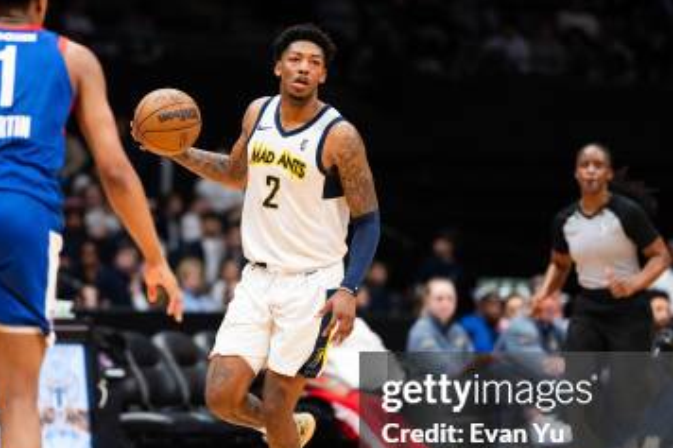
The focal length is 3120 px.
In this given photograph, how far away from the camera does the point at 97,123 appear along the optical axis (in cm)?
1053

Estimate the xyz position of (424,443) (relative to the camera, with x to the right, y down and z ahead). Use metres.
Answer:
(0.69, 1.73, 24.60)

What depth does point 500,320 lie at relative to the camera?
1091 inches

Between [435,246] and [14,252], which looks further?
[435,246]

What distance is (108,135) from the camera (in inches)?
415

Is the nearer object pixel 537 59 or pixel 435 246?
pixel 435 246

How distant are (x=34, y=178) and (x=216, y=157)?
4.62m

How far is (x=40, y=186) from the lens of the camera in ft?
33.9

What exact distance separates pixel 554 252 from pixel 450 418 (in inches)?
216

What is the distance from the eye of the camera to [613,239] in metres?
19.3

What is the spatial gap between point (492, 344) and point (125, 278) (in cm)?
326

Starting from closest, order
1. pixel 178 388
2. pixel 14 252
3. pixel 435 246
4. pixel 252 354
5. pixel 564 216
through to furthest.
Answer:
pixel 14 252, pixel 252 354, pixel 564 216, pixel 178 388, pixel 435 246

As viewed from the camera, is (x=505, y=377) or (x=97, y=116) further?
(x=505, y=377)

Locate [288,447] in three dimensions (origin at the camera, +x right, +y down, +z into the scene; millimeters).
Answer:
(-223, 1031, 14388)

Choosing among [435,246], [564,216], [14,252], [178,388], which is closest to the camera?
[14,252]

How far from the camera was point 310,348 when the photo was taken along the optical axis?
14170mm

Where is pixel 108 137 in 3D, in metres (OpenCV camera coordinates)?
(-0.77, -0.29, 10.53)

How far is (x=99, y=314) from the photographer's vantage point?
2420cm

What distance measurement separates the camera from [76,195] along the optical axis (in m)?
29.1

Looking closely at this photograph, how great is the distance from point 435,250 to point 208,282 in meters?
4.04

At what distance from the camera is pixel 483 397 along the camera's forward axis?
83.0 feet

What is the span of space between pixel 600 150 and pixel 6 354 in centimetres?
964

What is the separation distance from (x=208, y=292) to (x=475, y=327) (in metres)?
2.43
